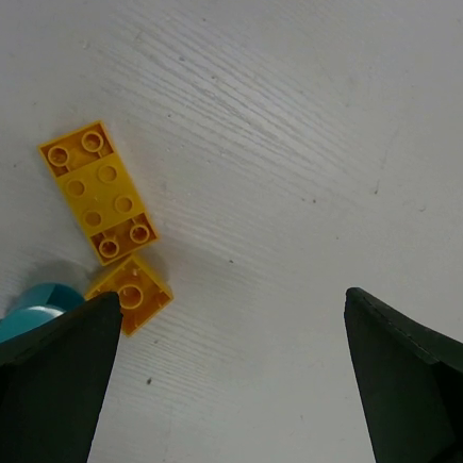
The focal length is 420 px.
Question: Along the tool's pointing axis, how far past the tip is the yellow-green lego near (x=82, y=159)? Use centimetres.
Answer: 7.6

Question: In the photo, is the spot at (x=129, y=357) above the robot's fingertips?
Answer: no

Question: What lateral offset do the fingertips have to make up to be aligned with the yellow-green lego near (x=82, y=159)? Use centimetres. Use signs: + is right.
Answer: -7.1

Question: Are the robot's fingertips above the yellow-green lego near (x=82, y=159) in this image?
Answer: no

